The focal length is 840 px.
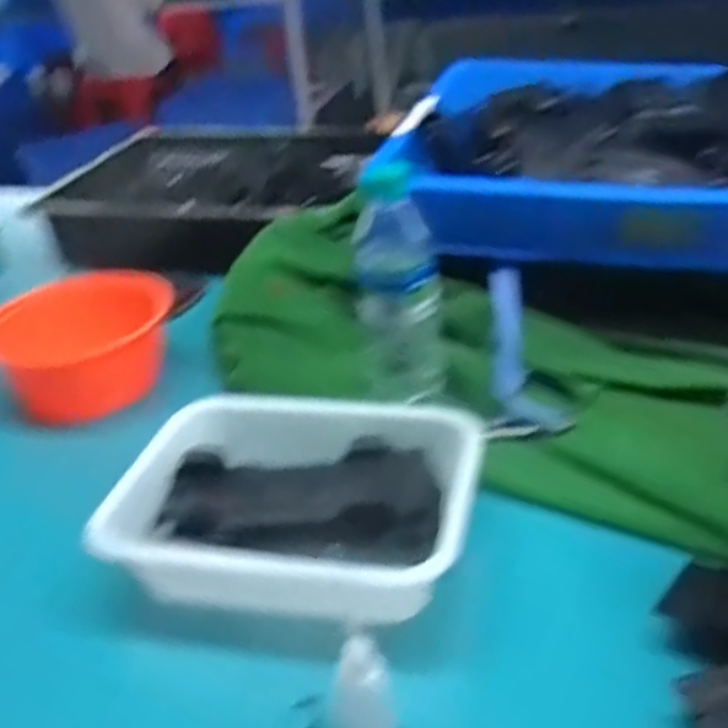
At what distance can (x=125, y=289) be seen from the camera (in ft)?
2.777

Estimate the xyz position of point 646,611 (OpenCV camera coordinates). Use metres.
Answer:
(0.170, 0.149, 0.502)

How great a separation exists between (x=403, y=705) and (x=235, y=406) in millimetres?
280

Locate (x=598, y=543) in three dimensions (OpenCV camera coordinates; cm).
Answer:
(15.7, 12.0, 55.9)

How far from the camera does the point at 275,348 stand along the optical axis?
80.1cm

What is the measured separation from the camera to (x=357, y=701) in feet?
1.511

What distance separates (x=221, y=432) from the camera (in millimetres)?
659

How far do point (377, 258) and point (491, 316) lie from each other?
0.158 metres

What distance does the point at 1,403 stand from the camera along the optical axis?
823 millimetres

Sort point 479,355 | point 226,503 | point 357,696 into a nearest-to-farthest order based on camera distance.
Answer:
point 357,696, point 226,503, point 479,355

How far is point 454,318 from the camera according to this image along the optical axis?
776mm

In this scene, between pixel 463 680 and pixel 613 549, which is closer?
pixel 463 680

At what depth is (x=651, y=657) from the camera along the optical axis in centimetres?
47.6

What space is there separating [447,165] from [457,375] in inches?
9.27

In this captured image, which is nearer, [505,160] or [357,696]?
[357,696]

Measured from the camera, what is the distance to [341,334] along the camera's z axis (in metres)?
0.807

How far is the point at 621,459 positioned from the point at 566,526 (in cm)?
9.1

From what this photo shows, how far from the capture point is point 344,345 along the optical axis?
81.0cm

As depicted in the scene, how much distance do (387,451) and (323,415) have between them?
0.209 feet

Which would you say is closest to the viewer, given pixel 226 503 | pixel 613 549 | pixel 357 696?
pixel 357 696

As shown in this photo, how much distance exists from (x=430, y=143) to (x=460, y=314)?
200 mm

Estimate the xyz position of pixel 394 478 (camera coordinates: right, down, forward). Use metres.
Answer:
(0.023, 0.084, 0.618)

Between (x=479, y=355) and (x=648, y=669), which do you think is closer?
(x=648, y=669)
